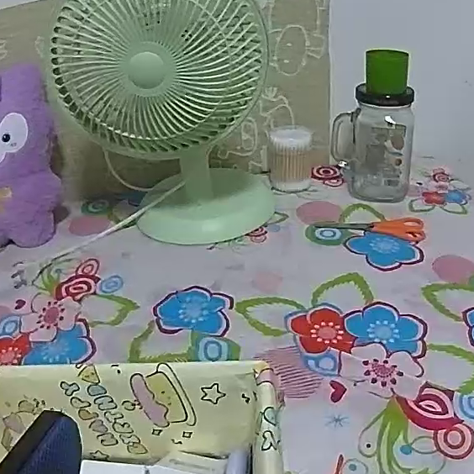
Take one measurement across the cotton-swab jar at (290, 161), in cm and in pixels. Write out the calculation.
Real size: about 8.6 cm
Edges: (290, 126), (290, 191)
Size in pixels = 191 - 126 = 65 px
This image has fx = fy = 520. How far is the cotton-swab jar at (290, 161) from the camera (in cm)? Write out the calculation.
Depth = focal length * real size / size in pixels = 520 * 8.6 / 65 = 68.8 cm
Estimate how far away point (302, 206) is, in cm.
64.4
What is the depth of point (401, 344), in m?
0.431
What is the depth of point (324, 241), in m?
0.573
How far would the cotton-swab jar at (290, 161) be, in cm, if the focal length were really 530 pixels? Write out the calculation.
Depth = focal length * real size / size in pixels = 530 * 8.6 / 65 = 70.1 cm
